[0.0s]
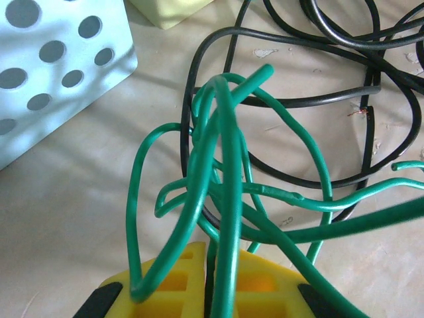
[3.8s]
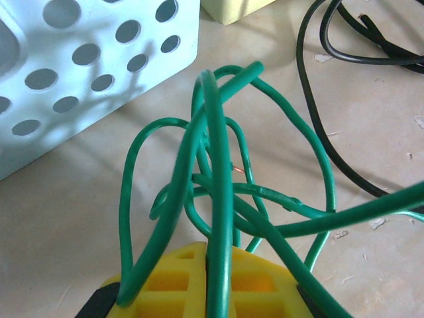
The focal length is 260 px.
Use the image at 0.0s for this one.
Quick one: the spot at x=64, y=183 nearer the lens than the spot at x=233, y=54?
yes
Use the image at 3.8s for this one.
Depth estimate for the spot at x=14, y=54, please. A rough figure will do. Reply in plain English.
Seen from the camera, the spot at x=14, y=54 lies at a depth of 6 centimeters.
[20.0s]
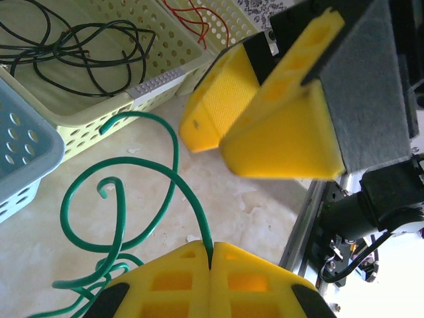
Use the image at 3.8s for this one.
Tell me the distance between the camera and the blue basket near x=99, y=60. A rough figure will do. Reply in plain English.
The blue basket near x=99, y=60 is at a depth of 8 centimeters.
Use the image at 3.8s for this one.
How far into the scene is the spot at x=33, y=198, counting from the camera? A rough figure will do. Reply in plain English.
In camera coordinates, the spot at x=33, y=198 has a depth of 10 centimeters.
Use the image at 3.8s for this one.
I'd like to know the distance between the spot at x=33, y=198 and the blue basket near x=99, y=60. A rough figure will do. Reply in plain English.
As the crow flies, the spot at x=33, y=198 to the blue basket near x=99, y=60 is 6 centimeters.
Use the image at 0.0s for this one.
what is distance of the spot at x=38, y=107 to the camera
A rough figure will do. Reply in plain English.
The camera is separated from the spot at x=38, y=107 by 10 centimeters.
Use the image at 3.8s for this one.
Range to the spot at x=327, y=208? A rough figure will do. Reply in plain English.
The distance between the lens and the spot at x=327, y=208 is 10 centimeters.
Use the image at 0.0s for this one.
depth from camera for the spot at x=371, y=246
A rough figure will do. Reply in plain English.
The z-distance from the camera to the spot at x=371, y=246 is 11 centimeters.
